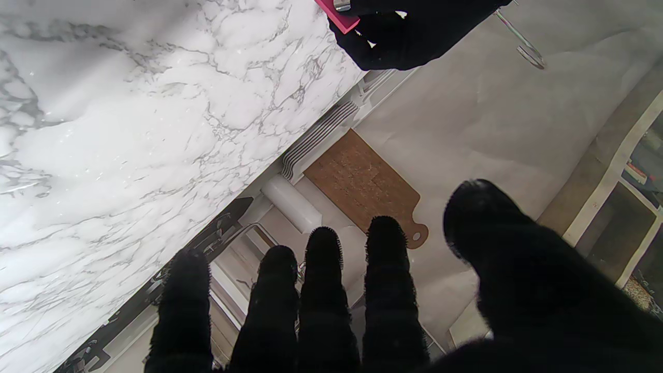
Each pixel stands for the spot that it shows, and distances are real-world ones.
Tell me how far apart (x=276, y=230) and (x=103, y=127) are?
50.3cm

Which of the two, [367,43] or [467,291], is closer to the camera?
[367,43]

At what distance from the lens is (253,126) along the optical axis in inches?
15.07

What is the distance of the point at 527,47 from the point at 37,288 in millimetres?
1043

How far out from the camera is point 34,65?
0.406 ft

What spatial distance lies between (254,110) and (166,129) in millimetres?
130

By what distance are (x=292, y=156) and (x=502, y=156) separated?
51.8 centimetres

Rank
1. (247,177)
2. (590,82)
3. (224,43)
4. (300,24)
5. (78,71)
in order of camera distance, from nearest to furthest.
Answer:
(78,71)
(224,43)
(300,24)
(247,177)
(590,82)

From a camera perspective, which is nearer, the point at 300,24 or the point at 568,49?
the point at 300,24

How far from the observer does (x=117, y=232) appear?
0.303 meters

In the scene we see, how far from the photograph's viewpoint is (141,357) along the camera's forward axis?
582 mm

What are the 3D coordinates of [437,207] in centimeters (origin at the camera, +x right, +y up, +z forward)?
(27.5, -4.3, 68.2)

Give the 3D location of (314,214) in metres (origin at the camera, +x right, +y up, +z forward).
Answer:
(-0.022, -0.056, 0.661)

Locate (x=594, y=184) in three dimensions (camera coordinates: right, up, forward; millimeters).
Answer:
(669, 14, 690)

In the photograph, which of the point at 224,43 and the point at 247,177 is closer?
the point at 224,43

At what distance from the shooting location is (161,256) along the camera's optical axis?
19.54 inches

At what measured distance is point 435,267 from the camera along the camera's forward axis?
66.6 cm

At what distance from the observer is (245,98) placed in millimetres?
303

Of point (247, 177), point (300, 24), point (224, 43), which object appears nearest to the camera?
point (224, 43)

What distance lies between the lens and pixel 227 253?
2.134ft

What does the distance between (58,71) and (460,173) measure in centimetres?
72.4

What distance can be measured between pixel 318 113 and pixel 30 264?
50.5 centimetres

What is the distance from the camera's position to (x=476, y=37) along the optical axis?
0.738 meters
